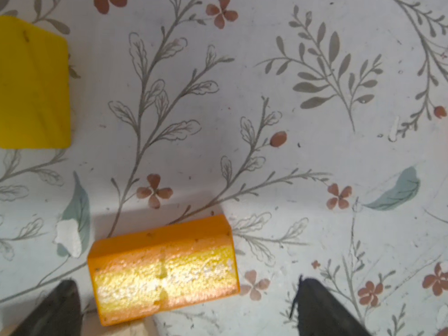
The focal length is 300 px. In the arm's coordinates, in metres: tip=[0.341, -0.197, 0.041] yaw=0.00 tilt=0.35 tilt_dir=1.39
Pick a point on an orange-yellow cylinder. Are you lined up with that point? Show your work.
Orange-yellow cylinder: pixel (164, 271)
Spot straight below the gripper: (185, 251)
Error right in the image ~ -0.009 m
Error up in the image ~ -0.007 m
Image right, in the arm's axes = (cos(yaw), sin(yaw)) = (cos(0.00), sin(0.00)) = (1.000, 0.000)
Image up, in the arm's axes = (-sin(yaw), cos(yaw)) = (0.000, 1.000)
Move = error right * image right + error up * image up = -0.009 * (1.000, 0.000) + (-0.007) * (0.000, 1.000) = (-0.009, -0.007) m
New position = tip + move = (0.341, -0.197) + (-0.009, -0.007) = (0.332, -0.204) m
Length of the move = sqrt((-0.009)**2 + (-0.007)**2) = 0.011 m
Lined up (within 0.02 m)? 0.011 < 0.02, so yes
